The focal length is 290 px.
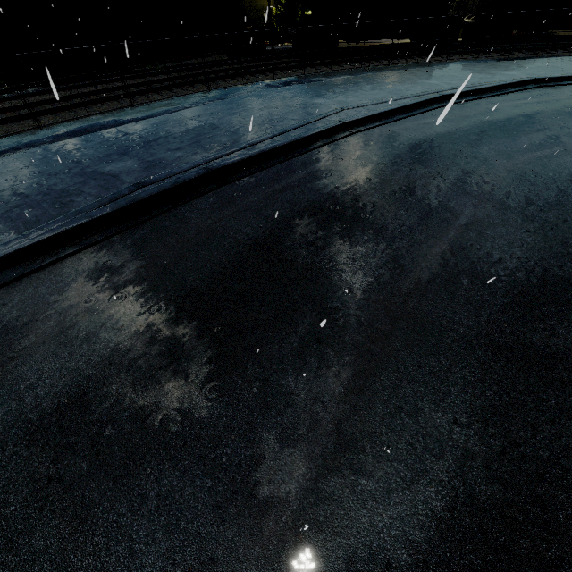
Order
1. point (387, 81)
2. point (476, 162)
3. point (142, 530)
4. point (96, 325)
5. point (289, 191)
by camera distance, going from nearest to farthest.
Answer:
point (142, 530) → point (96, 325) → point (289, 191) → point (476, 162) → point (387, 81)

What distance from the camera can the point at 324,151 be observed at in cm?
812

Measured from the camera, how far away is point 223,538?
2254 millimetres

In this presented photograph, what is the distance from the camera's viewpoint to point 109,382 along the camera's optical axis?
10.7ft

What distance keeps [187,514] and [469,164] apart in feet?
28.5

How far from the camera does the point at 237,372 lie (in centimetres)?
328

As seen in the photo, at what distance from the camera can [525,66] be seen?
1508 cm

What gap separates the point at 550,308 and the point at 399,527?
3.39 metres

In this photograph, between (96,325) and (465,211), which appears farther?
(465,211)

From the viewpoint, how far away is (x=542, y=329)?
139 inches

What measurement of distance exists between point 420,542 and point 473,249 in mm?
4117

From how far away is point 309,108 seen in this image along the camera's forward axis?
10570 millimetres

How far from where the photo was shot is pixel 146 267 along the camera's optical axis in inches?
185

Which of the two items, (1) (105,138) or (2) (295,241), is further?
(1) (105,138)

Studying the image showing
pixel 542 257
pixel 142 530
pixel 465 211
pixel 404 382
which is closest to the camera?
pixel 142 530

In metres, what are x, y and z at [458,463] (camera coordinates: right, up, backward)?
(1.54, -1.58, -2.55)

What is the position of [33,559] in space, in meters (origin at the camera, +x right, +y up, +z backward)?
(-1.95, -2.12, -2.21)

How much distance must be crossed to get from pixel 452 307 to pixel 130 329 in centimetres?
432

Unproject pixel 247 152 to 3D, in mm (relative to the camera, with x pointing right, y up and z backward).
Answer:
(-1026, 3526, -7547)

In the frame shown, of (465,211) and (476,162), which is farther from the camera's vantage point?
(476,162)

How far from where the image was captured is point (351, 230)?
5.25 m

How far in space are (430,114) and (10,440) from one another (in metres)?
13.3

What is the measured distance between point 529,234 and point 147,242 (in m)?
6.74
